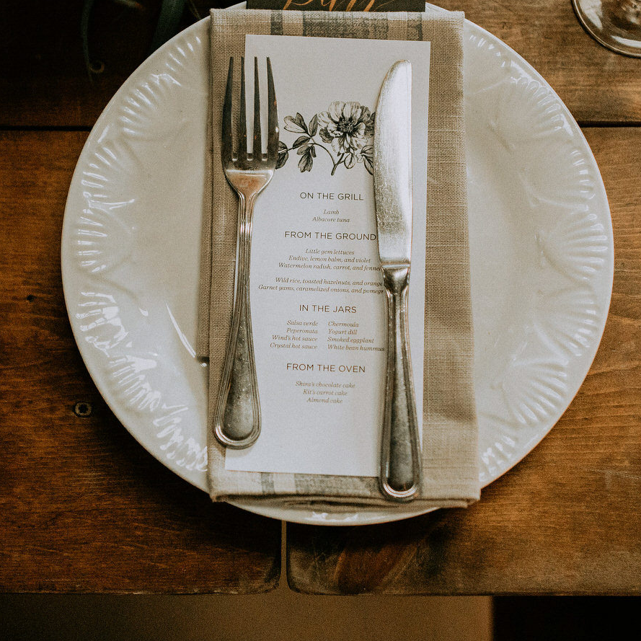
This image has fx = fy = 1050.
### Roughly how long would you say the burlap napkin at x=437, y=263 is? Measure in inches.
9.5 in.

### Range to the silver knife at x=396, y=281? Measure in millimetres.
About 514 mm.

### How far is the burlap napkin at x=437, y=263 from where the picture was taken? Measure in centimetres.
It's about 52.2 cm away.

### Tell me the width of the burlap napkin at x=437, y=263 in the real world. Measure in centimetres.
I'd say 13.0 cm.

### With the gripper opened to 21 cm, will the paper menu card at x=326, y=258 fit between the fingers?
yes

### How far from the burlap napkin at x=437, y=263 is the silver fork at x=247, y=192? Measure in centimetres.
Roughly 10.1 cm in a straight line.

